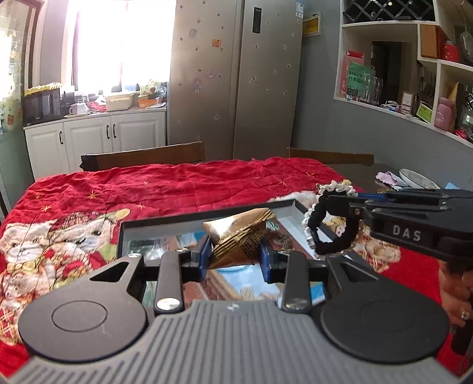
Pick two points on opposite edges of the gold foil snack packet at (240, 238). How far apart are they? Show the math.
Real size ≈ 3.5 cm
Endpoints: (238, 214), (244, 264)
Size in the image = √((244 − 238)² + (264 − 214)²) = 50 px
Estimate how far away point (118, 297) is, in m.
0.058
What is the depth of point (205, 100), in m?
1.337
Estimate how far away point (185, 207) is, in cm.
43.5
